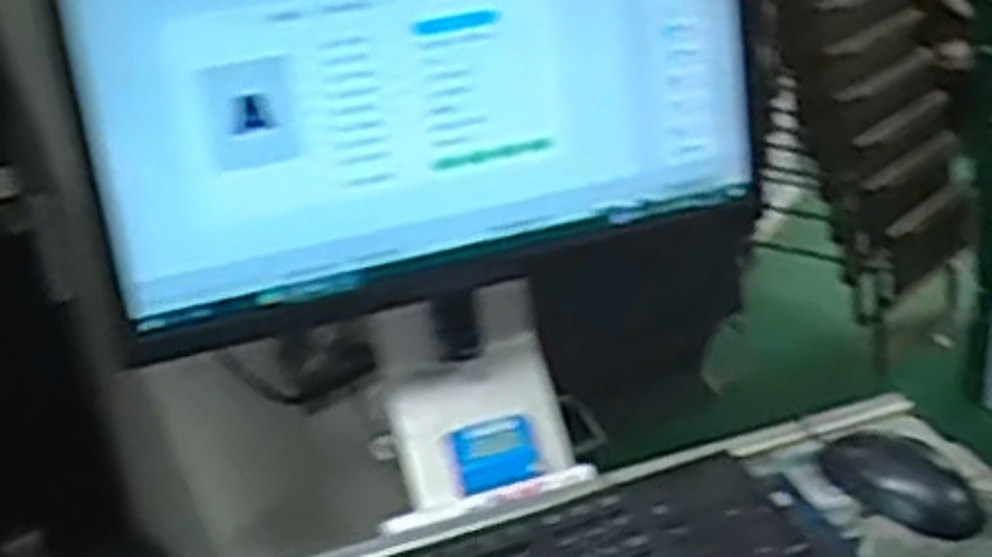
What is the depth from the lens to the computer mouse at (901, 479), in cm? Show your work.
Opposite edges: (816, 453), (985, 524)
True size parallel to the image plane ≈ 12.0 cm
Apparent size = √((985 − 816)² + (524 − 453)²) = 183 px
Focal length ≈ 1260 px
Distance = focal length × true size ÷ apparent size = 1260 × 12.0 ÷ 183 = 82.6 cm
